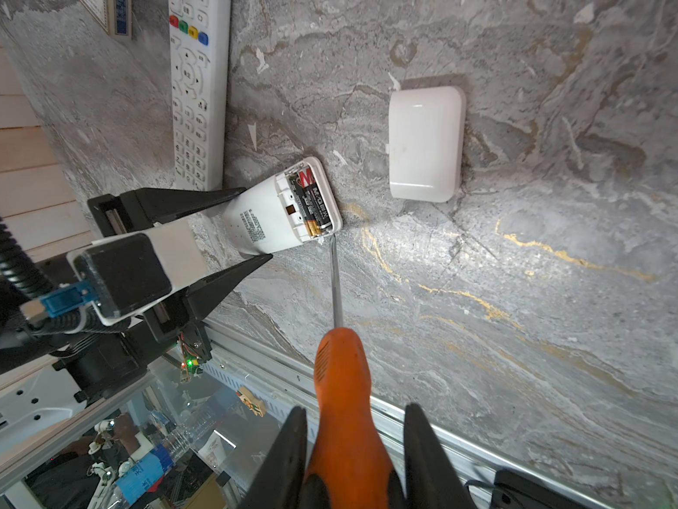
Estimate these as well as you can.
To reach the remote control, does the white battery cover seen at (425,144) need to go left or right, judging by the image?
left

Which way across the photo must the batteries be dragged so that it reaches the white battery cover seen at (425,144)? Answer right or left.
right

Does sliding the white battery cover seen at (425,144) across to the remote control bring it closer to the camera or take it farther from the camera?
farther

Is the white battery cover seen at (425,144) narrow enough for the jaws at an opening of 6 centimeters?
yes

